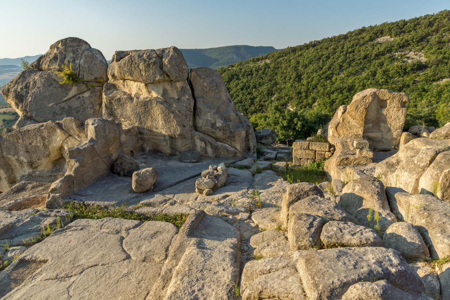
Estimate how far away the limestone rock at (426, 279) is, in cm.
218.2
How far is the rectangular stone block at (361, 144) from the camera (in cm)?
595.7
